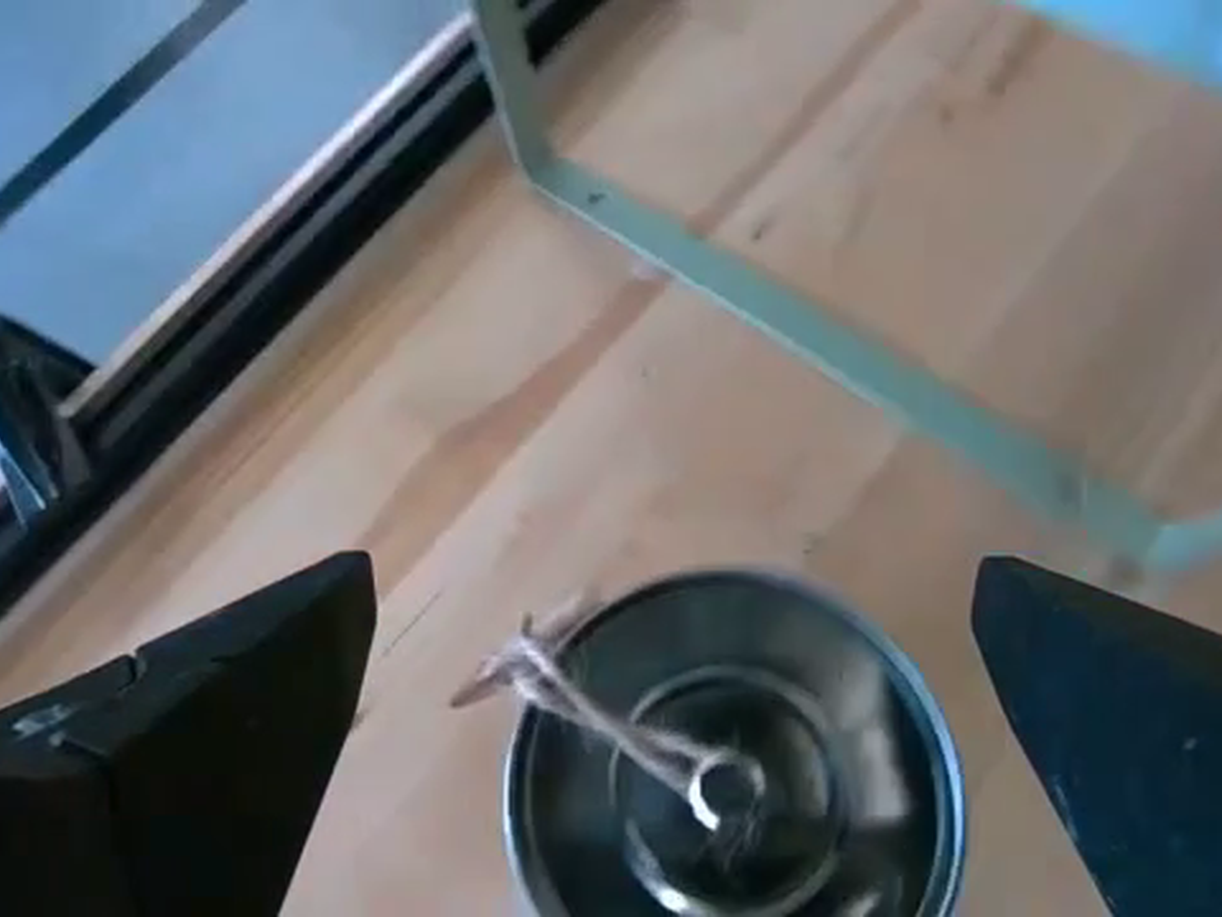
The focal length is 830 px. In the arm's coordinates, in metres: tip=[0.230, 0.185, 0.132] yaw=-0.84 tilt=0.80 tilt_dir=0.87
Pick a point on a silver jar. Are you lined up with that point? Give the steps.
Silver jar: at (731, 760)
Going straight down, the gripper lands at: (694, 671)
Gap right in the picture ≈ 0.006 m
Gap up in the picture ≈ -0.016 m
Picture right, in the arm's axes = (cos(yaw), sin(yaw)) = (cos(-0.84), sin(-0.84)) = (0.667, -0.745)
Picture up, in the arm's axes = (-sin(yaw), cos(yaw)) = (0.745, 0.667)
Move = gap right × picture right + gap up × picture up = 0.006 × (0.667, -0.745) + (-0.016) × (0.745, 0.667) = (-0.008, -0.015) m
New position = tip + move = (0.230, 0.185) + (-0.008, -0.015) = (0.222, 0.170) m
Distance to move = √((-0.008)² + (-0.015)²) = 0.017 m
Lined up (within 0.02 m)? 0.017 < 0.02, so yes
